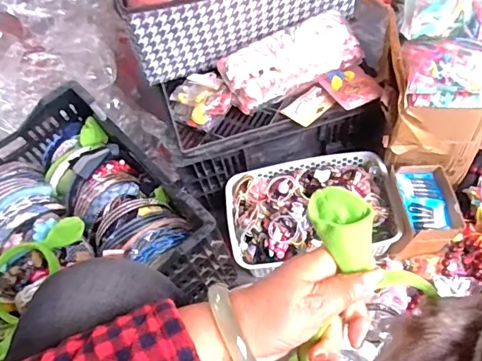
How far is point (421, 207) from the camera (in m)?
0.763
